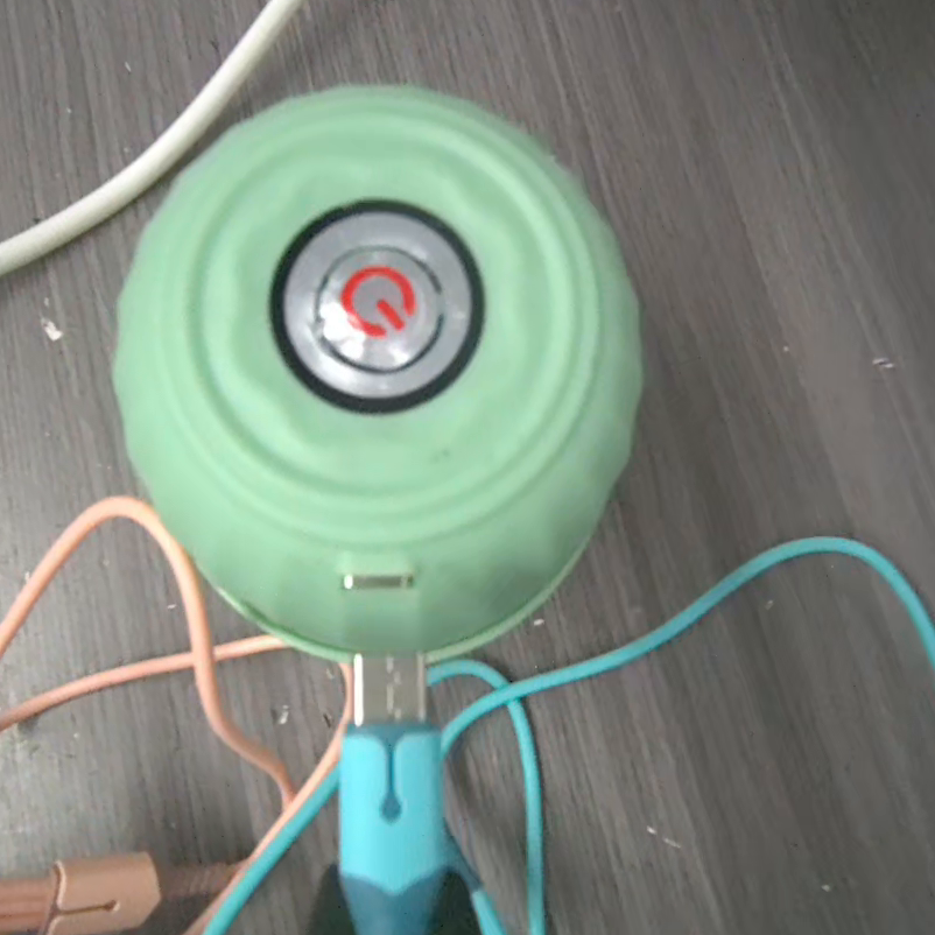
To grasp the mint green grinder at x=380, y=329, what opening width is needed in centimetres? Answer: Around 7.3 cm
